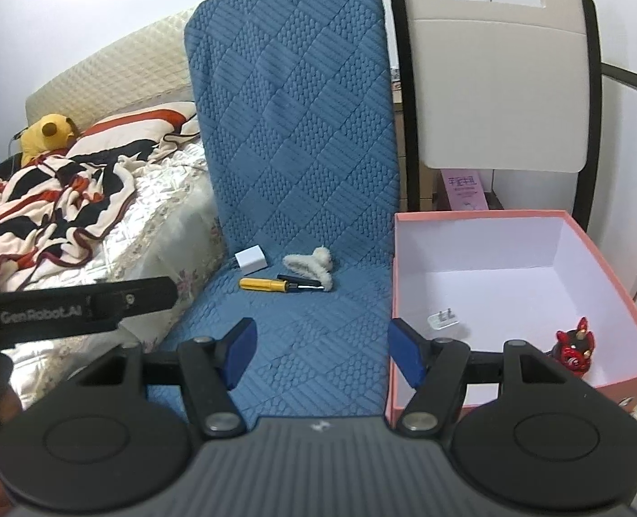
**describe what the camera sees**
A gripper reaches toward a blue quilted seat holding a yellow-and-black tool, a white block and a fluffy white item, with a pink-rimmed white box on the right and a bed on the left.

**Need depth of the white plug at (444, 321) from the camera. A rough figure will do.**
Somewhere near 15 inches.

**What's the length of the vector from point (451, 45) to the white plug at (444, 321)? A rough figure will do.**
Approximately 15 inches.

**Tell me how far it is between the bed at (90, 245) and the point at (298, 280). A rough figure will do.**
Roughly 15 inches.

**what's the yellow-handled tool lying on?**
a blue quilted seat cover

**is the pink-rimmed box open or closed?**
It's open at the top.

